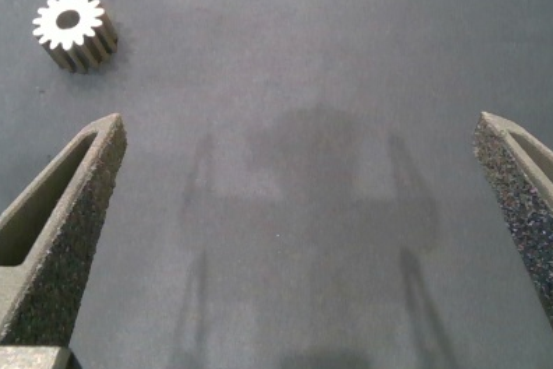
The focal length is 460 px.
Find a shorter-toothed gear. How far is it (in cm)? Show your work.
Location: (76, 35)
Edge pixels: (48, 51), (105, 11)
Size in the image = √((105 − 48)² + (51 − 11)²) = 70 px
Real size ≈ 3.9 cm
Depth = focal length × real size ÷ size in the image = 460 × 3.9 ÷ 70 = 25.6 cm
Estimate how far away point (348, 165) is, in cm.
24.2
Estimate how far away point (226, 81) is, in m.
0.27
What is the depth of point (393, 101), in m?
0.26
